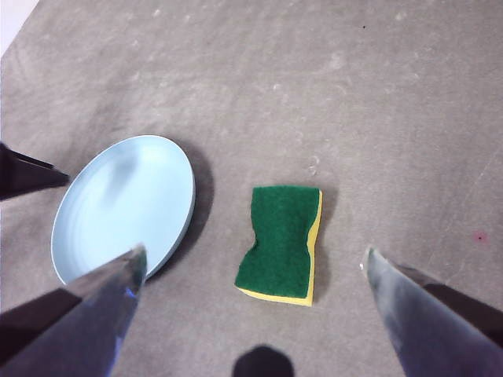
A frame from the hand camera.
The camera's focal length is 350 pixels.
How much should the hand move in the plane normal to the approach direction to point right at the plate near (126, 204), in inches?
Left: 6.4 inches, down: 4.3 inches.
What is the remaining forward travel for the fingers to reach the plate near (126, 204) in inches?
Approximately 11.5 inches.
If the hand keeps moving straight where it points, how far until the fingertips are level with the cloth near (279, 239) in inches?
Approximately 6.3 inches.
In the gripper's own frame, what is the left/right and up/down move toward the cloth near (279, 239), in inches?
Right: 0.8 inches, down: 3.3 inches.
